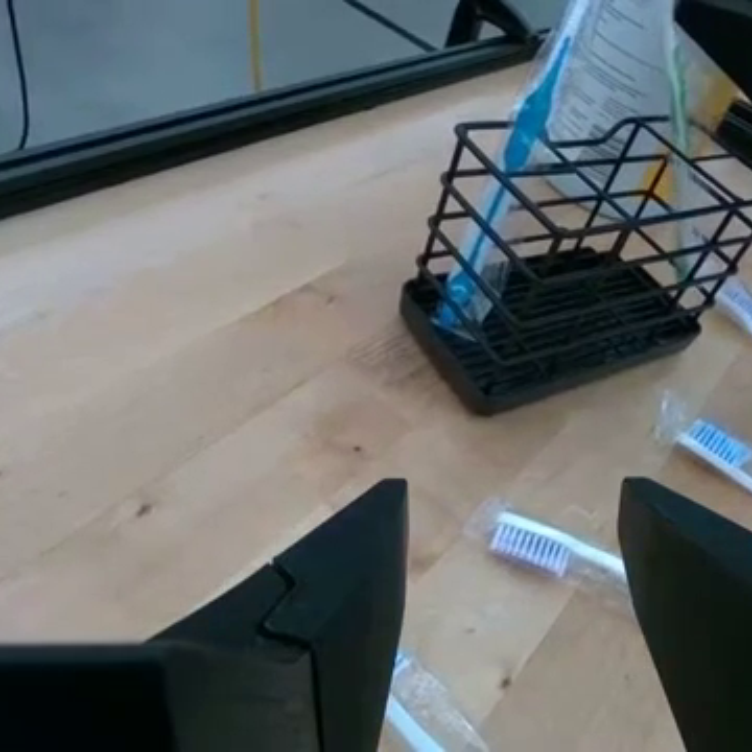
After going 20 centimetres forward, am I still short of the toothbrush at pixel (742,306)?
Yes

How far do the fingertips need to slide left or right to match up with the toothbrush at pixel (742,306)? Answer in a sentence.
To line the gripper up with the toothbrush at pixel (742,306), it needs to move 16.8 centimetres to the right.

